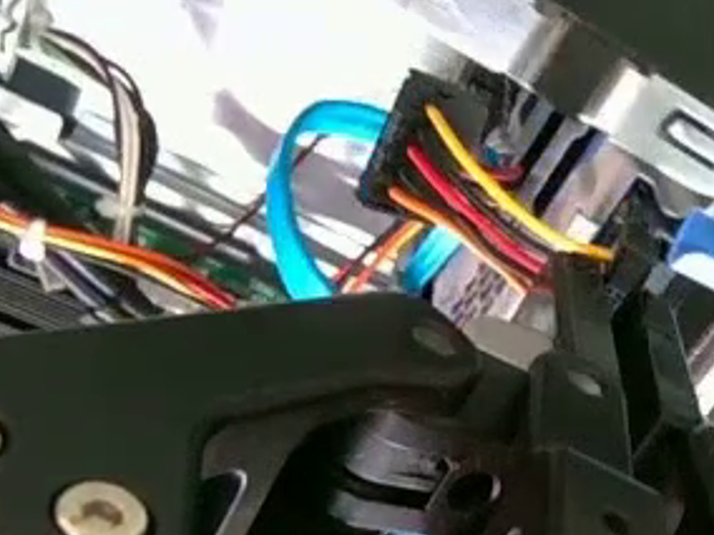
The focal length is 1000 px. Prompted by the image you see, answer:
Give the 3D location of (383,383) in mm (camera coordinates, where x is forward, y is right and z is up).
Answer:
(105, 3, -12)

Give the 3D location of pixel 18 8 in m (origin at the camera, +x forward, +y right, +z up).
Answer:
(0.260, -0.078, 0.060)

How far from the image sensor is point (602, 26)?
137 mm

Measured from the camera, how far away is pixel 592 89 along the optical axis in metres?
0.14

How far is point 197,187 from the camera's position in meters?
0.34

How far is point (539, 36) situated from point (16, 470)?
9.6cm

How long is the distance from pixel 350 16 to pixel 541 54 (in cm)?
17.5

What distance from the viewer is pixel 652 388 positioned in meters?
0.14

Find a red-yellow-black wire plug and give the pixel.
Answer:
[481, 169]

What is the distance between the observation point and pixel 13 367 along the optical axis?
0.09 m

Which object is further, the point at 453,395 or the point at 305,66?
the point at 305,66

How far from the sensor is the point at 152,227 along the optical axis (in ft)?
1.14

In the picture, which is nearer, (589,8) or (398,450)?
(398,450)

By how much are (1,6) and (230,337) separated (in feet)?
0.61

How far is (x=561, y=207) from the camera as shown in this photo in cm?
19.7

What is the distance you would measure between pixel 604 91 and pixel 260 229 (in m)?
0.21

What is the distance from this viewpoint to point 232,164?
0.34 metres

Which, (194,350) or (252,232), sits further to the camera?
(252,232)
